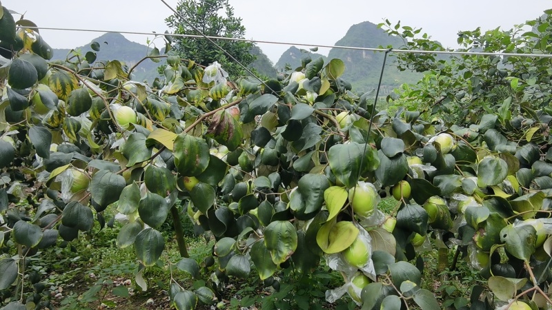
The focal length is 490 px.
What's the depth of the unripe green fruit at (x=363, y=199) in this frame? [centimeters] approx. 98.7 cm
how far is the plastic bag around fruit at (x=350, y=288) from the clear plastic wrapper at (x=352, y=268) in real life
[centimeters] approx. 4.7 cm
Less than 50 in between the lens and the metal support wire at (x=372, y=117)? yes
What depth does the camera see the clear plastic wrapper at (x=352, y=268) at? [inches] approx. 38.9 in
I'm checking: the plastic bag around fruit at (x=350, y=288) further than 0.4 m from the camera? yes
